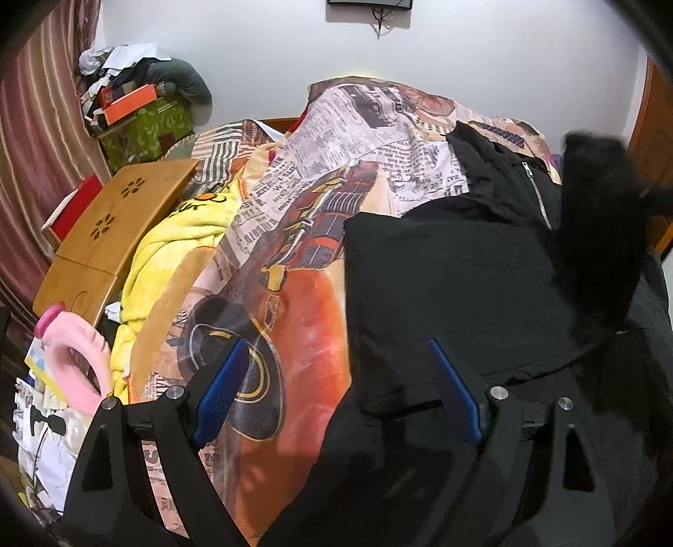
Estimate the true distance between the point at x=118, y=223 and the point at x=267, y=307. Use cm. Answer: Roughly 43.1 cm.
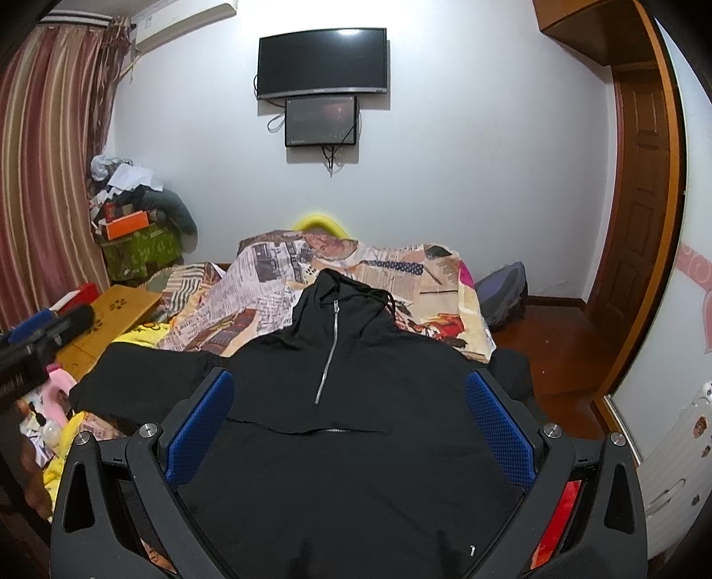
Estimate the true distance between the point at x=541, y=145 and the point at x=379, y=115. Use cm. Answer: Roughly 103.7 cm.
